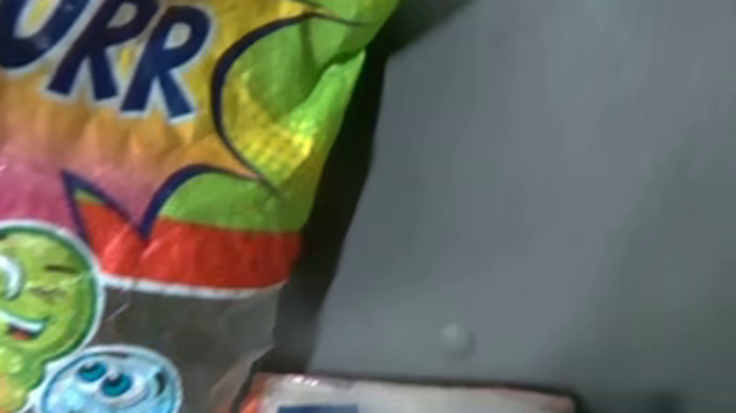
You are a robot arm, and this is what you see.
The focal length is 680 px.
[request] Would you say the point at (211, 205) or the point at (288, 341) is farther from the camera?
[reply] the point at (288, 341)
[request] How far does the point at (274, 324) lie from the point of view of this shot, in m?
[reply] 0.103 meters
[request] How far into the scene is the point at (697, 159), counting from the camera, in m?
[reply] 0.098 meters
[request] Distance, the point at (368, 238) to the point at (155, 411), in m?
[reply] 0.039 meters
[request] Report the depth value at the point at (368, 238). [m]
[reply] 0.106 meters
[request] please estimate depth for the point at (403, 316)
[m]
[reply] 0.109 meters
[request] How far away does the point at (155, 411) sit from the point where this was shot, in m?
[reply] 0.095 meters
